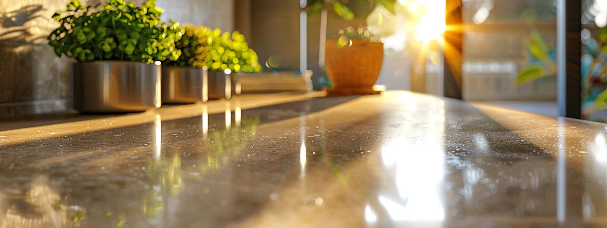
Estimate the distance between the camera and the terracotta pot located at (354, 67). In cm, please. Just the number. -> 158.8
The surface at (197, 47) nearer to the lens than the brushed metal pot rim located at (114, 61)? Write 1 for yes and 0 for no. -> 0
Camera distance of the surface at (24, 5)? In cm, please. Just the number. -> 94.2
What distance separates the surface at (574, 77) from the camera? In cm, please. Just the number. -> 107.3
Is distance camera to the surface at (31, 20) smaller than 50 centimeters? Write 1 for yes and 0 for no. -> 0
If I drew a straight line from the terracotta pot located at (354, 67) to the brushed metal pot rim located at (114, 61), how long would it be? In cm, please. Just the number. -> 77.6
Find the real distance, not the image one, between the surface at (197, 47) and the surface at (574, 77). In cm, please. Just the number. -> 66.0
